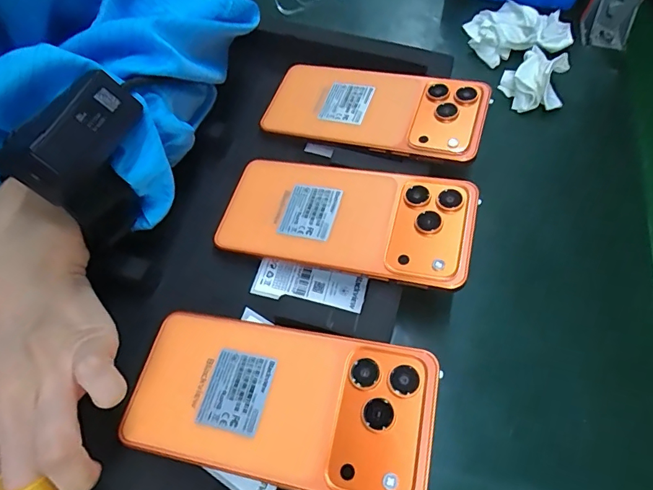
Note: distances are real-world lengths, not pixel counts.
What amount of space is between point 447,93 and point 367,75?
6.5cm

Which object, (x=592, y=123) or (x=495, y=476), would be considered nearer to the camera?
(x=495, y=476)

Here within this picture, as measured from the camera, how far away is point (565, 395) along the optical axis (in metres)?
0.28

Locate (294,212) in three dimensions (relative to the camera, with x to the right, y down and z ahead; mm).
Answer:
(-21, -22, 296)

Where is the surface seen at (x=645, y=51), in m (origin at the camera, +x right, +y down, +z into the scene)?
(0.293, -0.178, 0.389)

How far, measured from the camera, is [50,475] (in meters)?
0.20

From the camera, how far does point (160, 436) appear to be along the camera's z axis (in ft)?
0.79

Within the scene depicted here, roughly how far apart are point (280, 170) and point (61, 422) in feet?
0.63

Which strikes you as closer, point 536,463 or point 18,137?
point 18,137

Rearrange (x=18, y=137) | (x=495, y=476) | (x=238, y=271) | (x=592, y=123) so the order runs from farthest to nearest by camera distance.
(x=592, y=123) > (x=238, y=271) > (x=495, y=476) > (x=18, y=137)

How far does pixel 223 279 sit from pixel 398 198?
127 mm

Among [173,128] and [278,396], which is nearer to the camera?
[278,396]

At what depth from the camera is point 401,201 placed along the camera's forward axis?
11.13 inches

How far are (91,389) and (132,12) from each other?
0.657ft

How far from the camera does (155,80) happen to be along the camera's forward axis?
260 millimetres

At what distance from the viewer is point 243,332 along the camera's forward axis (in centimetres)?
25.9

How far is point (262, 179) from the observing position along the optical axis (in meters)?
0.31

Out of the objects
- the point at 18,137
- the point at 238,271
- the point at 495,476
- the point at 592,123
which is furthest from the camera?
the point at 592,123

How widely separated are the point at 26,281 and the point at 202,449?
121mm

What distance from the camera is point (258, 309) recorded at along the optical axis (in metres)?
0.28

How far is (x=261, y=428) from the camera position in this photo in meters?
0.23

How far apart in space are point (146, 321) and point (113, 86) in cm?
13.9

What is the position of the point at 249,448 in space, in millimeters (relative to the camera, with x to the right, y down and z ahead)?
(-38, 102, 228)
